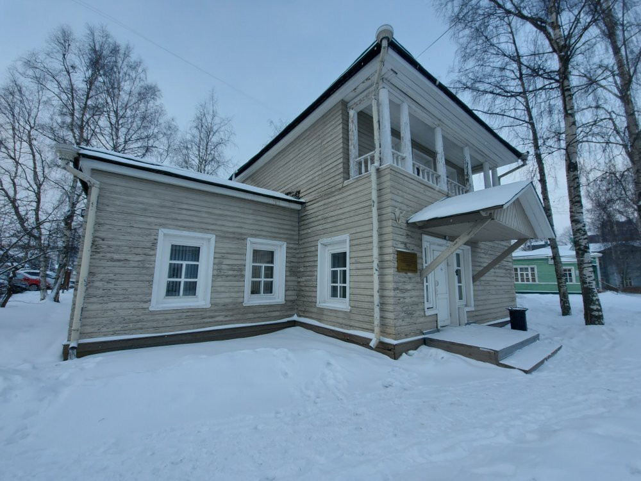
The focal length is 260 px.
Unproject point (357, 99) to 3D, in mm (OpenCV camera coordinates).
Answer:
(975, -3657, 6758)

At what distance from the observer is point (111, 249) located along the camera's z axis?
503cm

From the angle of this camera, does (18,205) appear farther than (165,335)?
Yes

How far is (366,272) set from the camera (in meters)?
5.74

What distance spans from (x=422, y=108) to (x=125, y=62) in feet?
50.3

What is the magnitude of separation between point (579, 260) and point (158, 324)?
36.4 ft

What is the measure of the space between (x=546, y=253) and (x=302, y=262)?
79.8 feet

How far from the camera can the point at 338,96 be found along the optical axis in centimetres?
684

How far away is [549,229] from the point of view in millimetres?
6586

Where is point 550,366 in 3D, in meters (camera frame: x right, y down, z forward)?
(4.22, 2.31, 4.77)

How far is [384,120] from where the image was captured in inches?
238

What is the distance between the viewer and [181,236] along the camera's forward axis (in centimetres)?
584

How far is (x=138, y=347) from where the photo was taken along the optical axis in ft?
16.9

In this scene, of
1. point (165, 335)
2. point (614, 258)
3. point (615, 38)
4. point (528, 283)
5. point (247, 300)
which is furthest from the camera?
point (614, 258)

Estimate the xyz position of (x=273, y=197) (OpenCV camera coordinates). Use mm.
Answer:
(-1293, -1170, 7137)

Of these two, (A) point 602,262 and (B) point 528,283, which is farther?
(A) point 602,262

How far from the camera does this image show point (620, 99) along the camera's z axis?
8.38m

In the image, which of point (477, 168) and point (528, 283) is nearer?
point (477, 168)

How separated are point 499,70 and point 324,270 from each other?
9.74m

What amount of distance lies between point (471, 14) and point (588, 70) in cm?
398

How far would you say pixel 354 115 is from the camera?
6855 millimetres

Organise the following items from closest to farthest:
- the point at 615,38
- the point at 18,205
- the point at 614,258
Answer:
1. the point at 615,38
2. the point at 18,205
3. the point at 614,258

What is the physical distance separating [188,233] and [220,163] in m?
13.2
